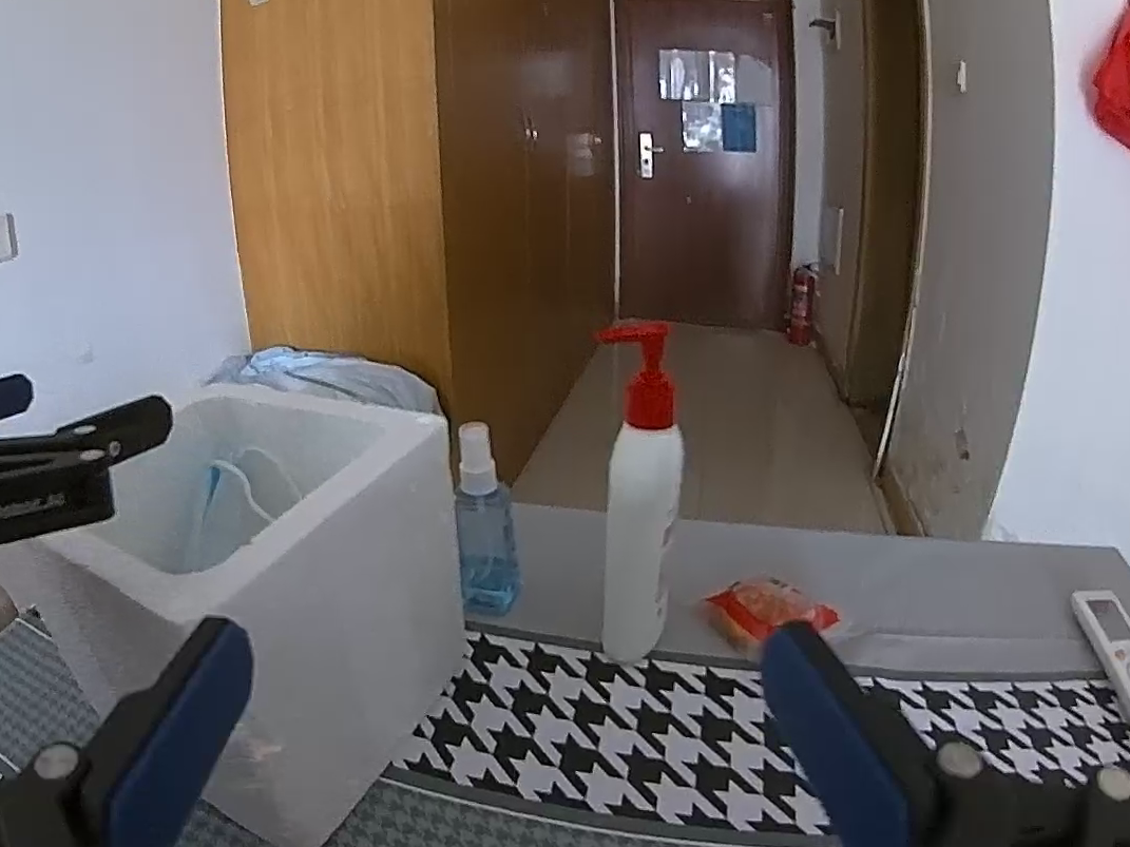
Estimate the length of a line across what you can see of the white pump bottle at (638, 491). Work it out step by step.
Physical size: about 3.9 cm
Opposite edges: (607, 492), (681, 491)
Size in the image = sqrt((681 - 607)^2 + (492 - 491)^2) = 74 px
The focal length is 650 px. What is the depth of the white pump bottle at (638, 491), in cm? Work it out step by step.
Distance from the camera = focal length * physical size / size in the image = 650 * 3.9 / 74 = 34.3 cm
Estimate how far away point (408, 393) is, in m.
1.44
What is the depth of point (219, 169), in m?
1.40
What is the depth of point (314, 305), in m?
1.54
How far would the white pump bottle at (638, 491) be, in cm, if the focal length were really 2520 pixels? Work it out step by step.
Distance from the camera = focal length * physical size / size in the image = 2520 * 3.9 / 74 = 132.8 cm
